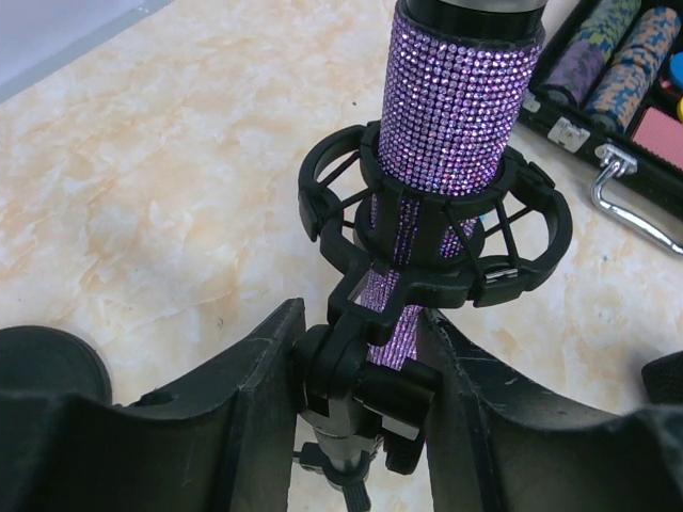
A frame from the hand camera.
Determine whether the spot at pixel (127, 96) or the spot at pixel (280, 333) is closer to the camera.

the spot at pixel (280, 333)

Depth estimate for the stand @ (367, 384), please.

approx. 10.9 centimeters

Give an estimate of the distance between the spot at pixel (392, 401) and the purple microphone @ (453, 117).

approx. 7.5 centimeters

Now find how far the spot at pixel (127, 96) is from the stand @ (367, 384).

approx. 37.8 centimeters

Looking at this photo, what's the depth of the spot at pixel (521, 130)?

approx. 41.4 centimeters

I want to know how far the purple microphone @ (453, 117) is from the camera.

approx. 12.2 centimeters

